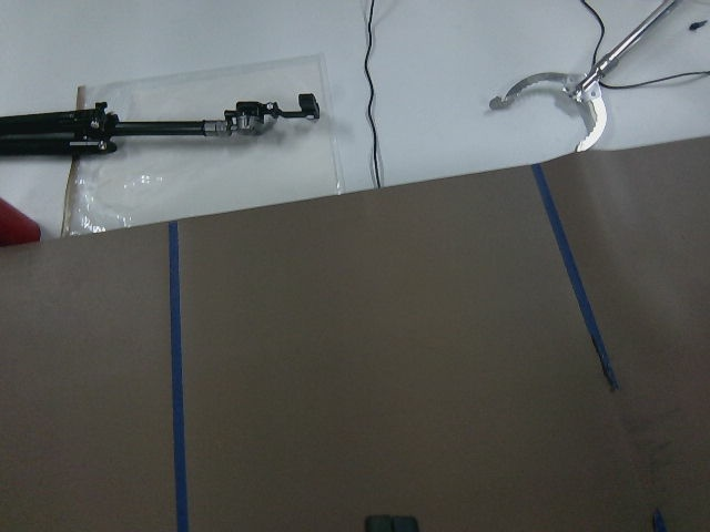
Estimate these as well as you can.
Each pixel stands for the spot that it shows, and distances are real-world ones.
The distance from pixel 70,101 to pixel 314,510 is 65.5 cm.
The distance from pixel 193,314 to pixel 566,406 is 36.8 cm.
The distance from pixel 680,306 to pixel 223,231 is 46.7 cm.
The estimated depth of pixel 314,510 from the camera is 45.1 cm.
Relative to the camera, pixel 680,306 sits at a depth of 50.0 cm.
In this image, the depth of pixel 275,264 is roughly 53.6 cm.
